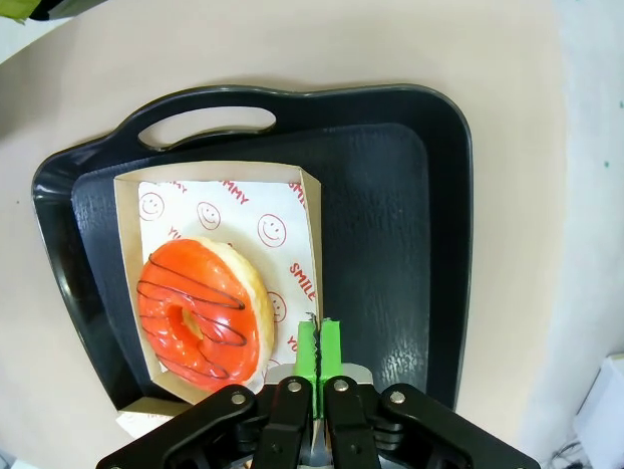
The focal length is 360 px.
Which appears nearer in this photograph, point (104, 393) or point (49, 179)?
point (49, 179)

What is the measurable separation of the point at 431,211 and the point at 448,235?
18 mm

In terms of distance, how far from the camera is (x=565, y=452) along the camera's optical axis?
1.50m

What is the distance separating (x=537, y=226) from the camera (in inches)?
8.29

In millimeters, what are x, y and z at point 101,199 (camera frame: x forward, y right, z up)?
(229, -149, 26)

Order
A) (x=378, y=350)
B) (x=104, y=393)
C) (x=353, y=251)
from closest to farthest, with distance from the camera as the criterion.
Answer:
1. (x=353, y=251)
2. (x=378, y=350)
3. (x=104, y=393)

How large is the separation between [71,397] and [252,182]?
35.8 cm

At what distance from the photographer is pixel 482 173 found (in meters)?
0.20

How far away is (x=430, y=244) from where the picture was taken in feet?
0.72

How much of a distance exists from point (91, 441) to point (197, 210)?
39.5 cm

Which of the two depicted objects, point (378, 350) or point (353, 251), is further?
point (378, 350)

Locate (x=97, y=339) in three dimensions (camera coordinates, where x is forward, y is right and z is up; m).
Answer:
(0.256, -0.177, -0.086)

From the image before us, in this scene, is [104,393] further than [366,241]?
Yes

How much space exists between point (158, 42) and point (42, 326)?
290 mm

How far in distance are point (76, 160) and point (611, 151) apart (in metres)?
1.47

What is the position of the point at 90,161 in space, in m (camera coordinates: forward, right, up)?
(0.209, -0.147, 0.050)

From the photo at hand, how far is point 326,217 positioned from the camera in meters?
0.22

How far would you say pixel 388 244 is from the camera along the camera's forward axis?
0.726 feet

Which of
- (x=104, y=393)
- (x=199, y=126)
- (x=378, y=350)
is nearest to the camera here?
(x=199, y=126)

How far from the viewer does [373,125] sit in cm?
19.8

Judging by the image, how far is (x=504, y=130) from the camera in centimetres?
19.3

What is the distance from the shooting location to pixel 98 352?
0.26 metres

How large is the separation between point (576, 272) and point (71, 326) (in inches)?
59.26
